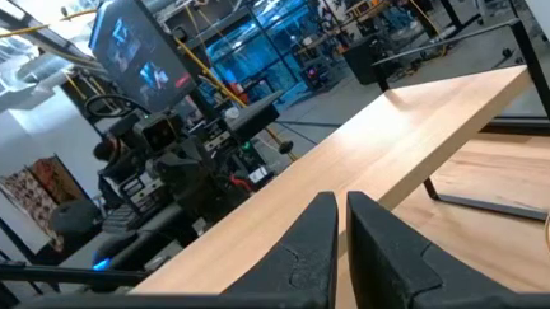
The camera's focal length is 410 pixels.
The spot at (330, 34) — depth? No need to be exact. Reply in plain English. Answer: The camera is 524 cm from the spot at (330, 34).
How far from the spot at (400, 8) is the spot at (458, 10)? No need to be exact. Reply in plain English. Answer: Around 69 cm.
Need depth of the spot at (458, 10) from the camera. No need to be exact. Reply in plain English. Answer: Looks like 463 cm.
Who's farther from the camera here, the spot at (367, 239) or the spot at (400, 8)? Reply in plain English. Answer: I'd go with the spot at (400, 8).
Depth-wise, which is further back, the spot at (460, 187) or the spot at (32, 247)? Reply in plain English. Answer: I'd go with the spot at (32, 247).
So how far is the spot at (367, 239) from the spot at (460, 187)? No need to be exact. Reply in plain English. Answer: It's about 45 cm.
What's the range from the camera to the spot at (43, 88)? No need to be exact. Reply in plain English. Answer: It's about 489 cm away.
